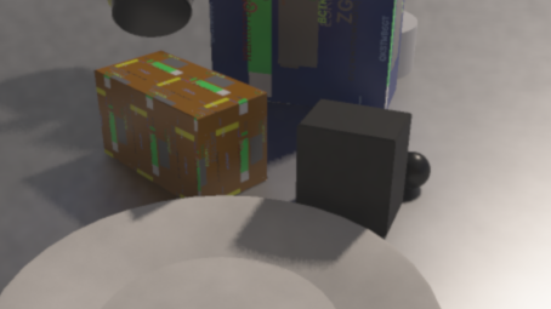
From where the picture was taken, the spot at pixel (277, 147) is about 59.4 cm away.
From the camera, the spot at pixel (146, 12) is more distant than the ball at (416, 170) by 14.9 cm.
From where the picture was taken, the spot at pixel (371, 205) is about 47.0 cm away.
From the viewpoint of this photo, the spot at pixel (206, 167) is 49.4 cm away.
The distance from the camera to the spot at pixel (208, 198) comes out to 48.6 cm.
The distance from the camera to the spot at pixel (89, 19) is 90.4 cm.
